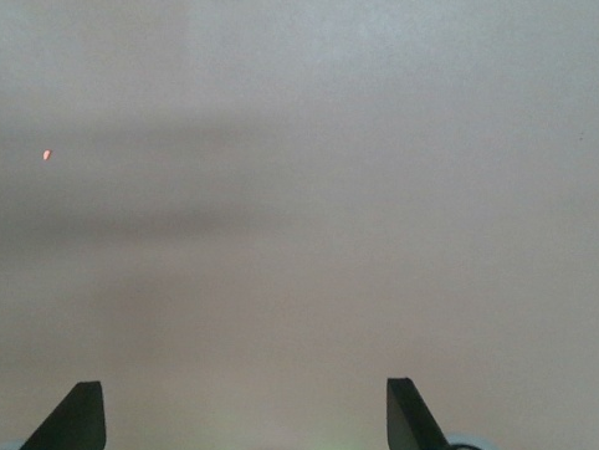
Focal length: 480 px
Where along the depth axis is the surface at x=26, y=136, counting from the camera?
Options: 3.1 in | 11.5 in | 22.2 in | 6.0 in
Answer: 22.2 in
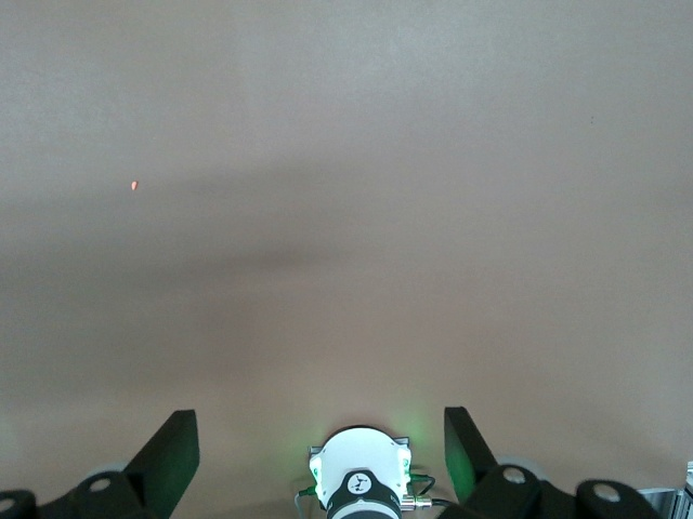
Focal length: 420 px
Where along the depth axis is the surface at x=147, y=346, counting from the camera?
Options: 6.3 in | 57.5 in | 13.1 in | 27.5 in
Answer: 27.5 in
